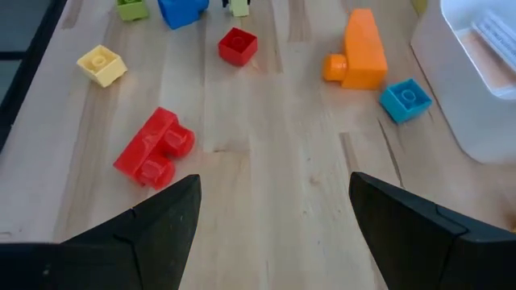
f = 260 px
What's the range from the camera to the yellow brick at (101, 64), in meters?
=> Approx. 0.265 m
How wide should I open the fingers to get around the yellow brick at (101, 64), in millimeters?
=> Approx. 35 mm
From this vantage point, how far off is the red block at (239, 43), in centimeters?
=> Approx. 28.8 cm
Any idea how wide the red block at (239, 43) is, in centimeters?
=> Approx. 3.6 cm
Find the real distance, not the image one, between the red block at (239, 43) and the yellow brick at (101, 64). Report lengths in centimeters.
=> Approx. 14.4 cm
